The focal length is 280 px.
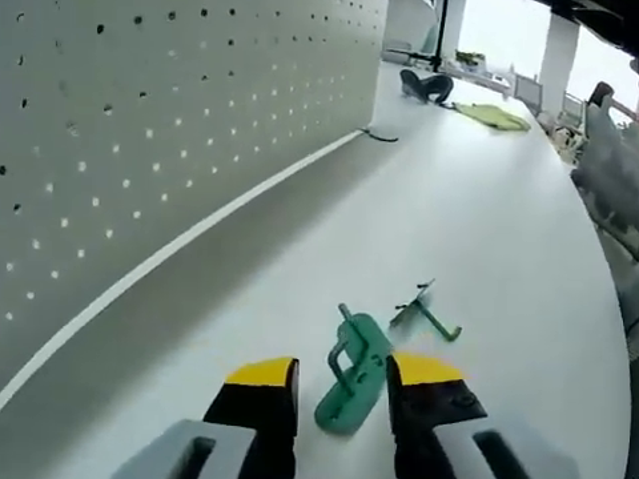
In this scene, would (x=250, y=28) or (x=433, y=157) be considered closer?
(x=250, y=28)

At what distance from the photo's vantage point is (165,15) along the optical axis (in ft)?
0.37

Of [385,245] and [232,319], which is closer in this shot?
[232,319]

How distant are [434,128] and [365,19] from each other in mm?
282

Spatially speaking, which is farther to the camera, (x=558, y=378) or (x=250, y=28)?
(x=250, y=28)

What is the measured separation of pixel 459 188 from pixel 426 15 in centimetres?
522.0

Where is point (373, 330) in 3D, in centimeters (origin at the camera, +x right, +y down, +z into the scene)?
(3.2, 5.6, 16.3)

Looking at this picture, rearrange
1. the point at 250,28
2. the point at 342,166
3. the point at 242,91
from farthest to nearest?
the point at 342,166 > the point at 242,91 > the point at 250,28

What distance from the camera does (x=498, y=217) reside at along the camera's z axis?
276 millimetres

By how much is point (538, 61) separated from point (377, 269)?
5743 millimetres

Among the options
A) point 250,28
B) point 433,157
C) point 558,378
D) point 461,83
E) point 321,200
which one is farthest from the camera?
point 461,83

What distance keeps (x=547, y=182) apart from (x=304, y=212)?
17.11 inches

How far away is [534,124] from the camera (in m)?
0.76

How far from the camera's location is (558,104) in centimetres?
324.0

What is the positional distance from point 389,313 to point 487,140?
0.51m

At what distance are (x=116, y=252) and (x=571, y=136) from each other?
5063mm

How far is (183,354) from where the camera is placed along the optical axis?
150 millimetres

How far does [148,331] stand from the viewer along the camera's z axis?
0.16 m

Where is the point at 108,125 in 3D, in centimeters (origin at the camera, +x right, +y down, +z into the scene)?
(-12.9, -6.6, 12.4)

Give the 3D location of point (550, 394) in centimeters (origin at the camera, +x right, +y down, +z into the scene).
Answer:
(15.6, 11.1, 12.2)

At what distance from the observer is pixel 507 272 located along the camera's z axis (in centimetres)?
21.2

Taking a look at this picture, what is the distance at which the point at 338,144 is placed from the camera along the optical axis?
0.39 meters

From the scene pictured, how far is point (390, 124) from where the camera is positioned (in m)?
0.48
